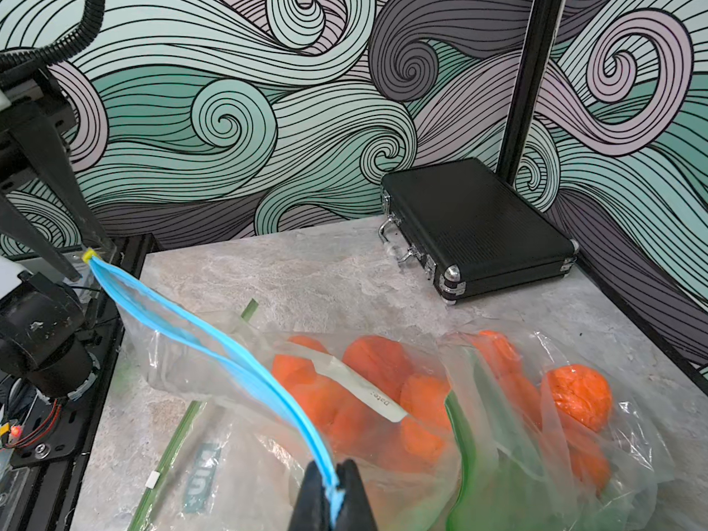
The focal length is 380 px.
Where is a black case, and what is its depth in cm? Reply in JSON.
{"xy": [480, 237], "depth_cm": 57.8}
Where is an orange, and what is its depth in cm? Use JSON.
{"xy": [581, 391], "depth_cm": 37.8}
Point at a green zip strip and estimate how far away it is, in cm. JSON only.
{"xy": [142, 516], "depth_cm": 37.4}
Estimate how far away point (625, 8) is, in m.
0.518
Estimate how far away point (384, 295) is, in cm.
58.3
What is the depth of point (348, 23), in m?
0.603
